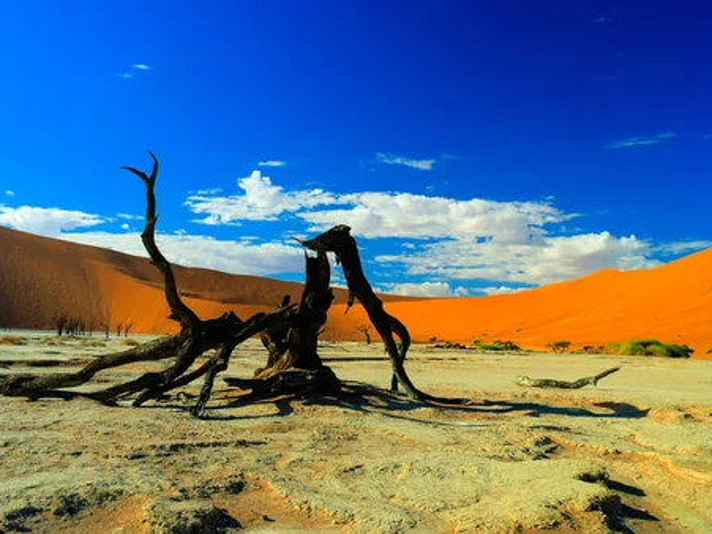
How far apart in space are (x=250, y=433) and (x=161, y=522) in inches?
103

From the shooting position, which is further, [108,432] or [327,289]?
[327,289]

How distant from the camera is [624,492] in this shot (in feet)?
12.7

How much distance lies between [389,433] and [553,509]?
8.31 ft

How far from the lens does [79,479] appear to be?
3639mm

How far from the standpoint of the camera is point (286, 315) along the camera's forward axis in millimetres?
7816

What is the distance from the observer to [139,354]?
708cm

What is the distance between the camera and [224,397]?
7903mm

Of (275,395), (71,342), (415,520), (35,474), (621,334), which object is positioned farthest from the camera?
(621,334)

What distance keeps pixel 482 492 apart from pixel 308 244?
432cm

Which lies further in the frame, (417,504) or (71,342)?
(71,342)

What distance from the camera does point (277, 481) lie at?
3873mm

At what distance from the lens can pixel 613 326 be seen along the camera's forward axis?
125 feet

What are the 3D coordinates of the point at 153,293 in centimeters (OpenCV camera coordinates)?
(-2324, 301, 6978)

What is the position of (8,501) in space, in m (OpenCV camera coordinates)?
(-1.82, 1.23, 3.18)

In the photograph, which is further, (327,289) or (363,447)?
(327,289)

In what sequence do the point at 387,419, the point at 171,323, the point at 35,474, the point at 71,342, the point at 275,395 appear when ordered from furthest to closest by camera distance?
the point at 171,323 → the point at 71,342 → the point at 275,395 → the point at 387,419 → the point at 35,474

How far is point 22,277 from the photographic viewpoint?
6876 centimetres

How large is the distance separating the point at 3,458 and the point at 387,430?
125 inches

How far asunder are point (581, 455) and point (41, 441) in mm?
4342

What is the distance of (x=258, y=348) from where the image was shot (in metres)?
28.7

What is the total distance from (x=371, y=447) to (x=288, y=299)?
3821 mm

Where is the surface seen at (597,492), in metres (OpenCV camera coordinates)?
(1.44, 1.35, 3.59)
